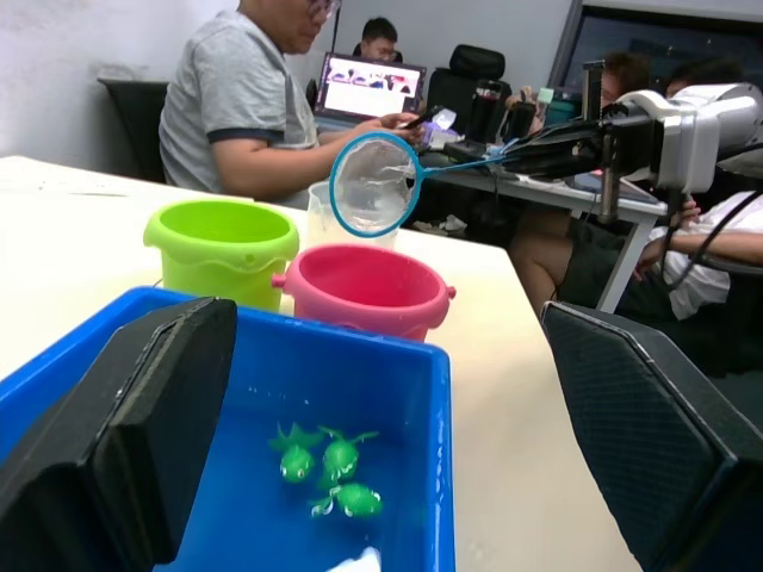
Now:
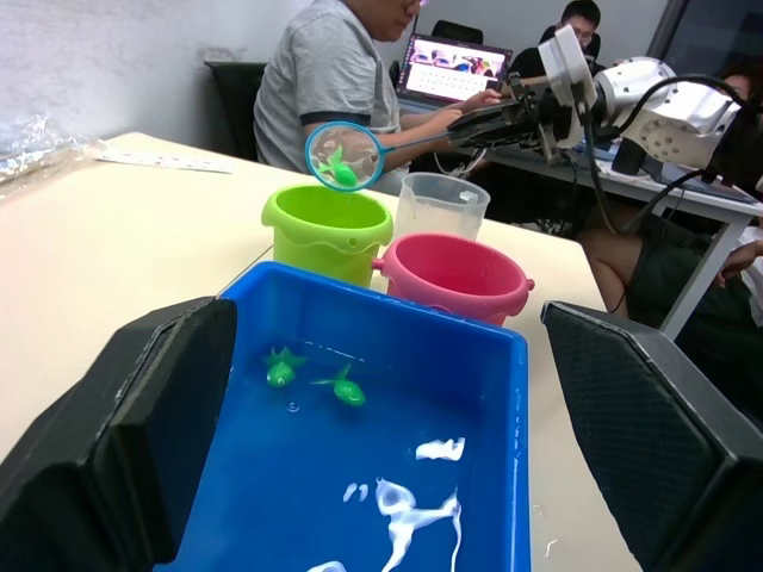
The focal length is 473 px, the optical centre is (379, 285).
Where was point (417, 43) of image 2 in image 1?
[333, 62]
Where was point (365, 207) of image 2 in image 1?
[265, 220]
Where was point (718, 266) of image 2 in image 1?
[634, 263]
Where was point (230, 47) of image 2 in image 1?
[129, 64]
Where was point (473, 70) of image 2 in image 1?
[390, 88]
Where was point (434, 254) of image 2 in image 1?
[346, 267]
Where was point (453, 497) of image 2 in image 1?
[370, 549]
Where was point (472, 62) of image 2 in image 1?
[387, 79]
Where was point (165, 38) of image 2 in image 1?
[46, 53]
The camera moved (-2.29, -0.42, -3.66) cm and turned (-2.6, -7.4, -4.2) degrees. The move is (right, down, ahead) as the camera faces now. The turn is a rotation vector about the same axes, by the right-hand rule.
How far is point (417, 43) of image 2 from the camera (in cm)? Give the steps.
Match in image 1: (333, 62)
Lens distortion: small
With the camera's turn undone = (333, 62) rotated by (2.6, 7.4, 4.2) degrees = (411, 35)
Parallax in y = 35 − 43 = -8 px, too small to triangulate
Estimated depth ≈ 135.9 cm
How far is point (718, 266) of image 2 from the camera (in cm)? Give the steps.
Match in image 1: (634, 263)
Lens distortion: small
With the camera's turn undone = (634, 263) rotated by (2.6, 7.4, 4.2) degrees = (722, 261)
Parallax in y = 261 − 266 = -5 px, too small to triangulate
Estimated depth ≈ 112.2 cm
